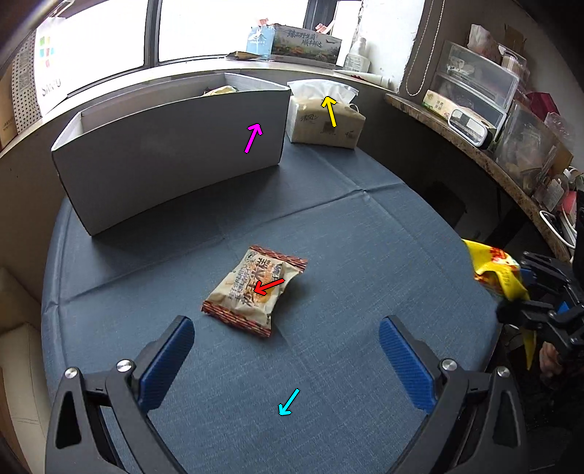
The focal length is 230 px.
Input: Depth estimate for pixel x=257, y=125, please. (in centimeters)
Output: 25.0 cm
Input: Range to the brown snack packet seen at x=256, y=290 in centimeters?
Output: 16.9 cm
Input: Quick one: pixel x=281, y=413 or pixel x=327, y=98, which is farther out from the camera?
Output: Pixel x=327, y=98
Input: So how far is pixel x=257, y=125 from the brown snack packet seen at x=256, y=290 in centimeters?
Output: 20.6 cm
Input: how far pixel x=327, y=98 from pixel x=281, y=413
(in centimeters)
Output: 47.2 cm
